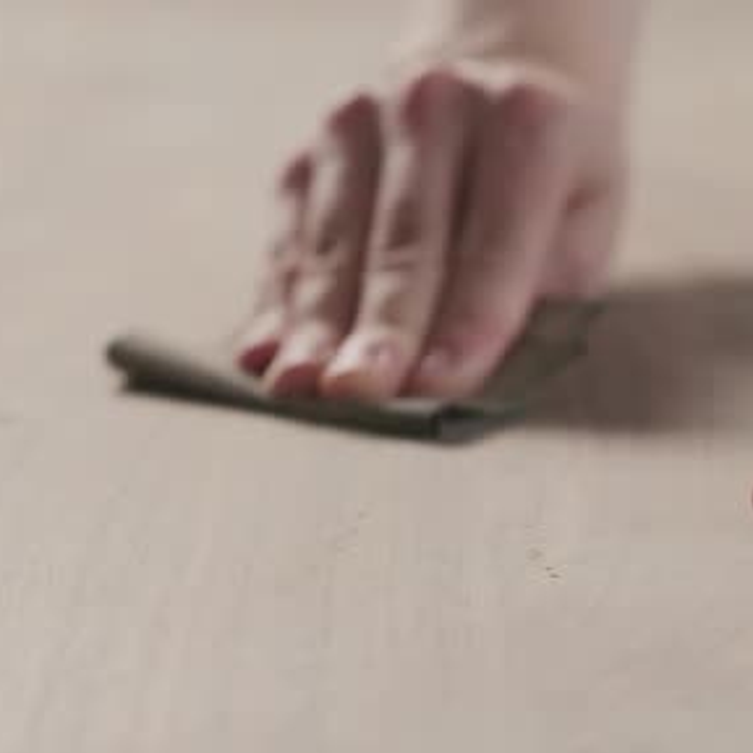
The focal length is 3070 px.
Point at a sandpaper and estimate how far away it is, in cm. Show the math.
Position in the image: (390, 417)
Endpoints: (129, 385), (584, 349)
Size in pixels = √((584 − 129)² + (385 − 349)²) = 456 px
True size ≈ 12.5 cm
Distance = focal length × true size / size in pixels = 3070 × 12.5 / 456 = 84.2 cm
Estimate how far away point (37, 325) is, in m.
0.907
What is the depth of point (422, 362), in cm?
84.6
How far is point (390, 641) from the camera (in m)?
0.678
